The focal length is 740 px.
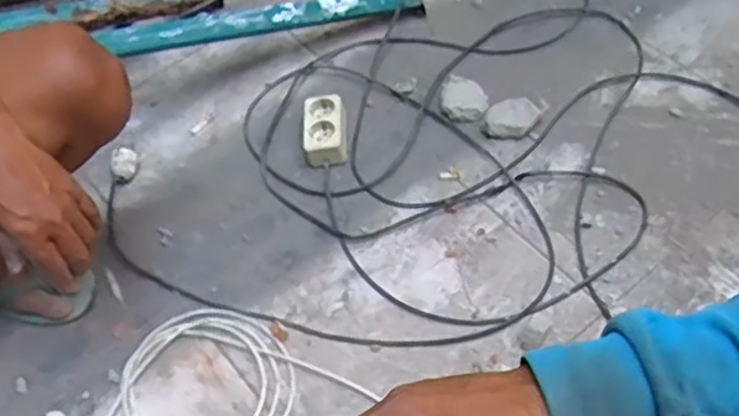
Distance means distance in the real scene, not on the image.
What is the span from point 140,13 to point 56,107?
48.9 centimetres

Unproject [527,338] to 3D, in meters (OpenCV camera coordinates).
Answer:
(0.197, 0.161, 0.885)

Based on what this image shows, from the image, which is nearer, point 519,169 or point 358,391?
point 358,391

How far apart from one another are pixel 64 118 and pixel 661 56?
33.01 inches

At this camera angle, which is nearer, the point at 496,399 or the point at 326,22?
the point at 496,399

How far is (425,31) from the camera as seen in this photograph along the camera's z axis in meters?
1.230

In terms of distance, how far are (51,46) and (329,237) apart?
15.75 inches

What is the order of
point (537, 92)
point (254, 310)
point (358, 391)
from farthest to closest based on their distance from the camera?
1. point (537, 92)
2. point (254, 310)
3. point (358, 391)

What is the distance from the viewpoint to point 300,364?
929 millimetres

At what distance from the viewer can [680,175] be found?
0.999 m

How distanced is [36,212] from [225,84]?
0.535 meters

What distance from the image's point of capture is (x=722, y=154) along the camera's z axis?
102.1cm

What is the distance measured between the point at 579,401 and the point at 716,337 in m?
0.077

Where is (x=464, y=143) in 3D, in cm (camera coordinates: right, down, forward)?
(14.3, -9.5, 108.3)

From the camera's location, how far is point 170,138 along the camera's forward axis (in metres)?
1.194

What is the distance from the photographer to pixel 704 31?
1141 mm

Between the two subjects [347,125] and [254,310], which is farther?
[347,125]

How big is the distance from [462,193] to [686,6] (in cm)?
51.1

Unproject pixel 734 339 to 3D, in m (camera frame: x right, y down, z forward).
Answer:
(0.179, 0.064, 0.338)

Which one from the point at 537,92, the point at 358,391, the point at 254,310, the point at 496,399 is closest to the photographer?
the point at 496,399

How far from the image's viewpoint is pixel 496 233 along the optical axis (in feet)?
3.266

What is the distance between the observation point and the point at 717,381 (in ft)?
1.098

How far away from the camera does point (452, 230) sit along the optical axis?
1.005 m
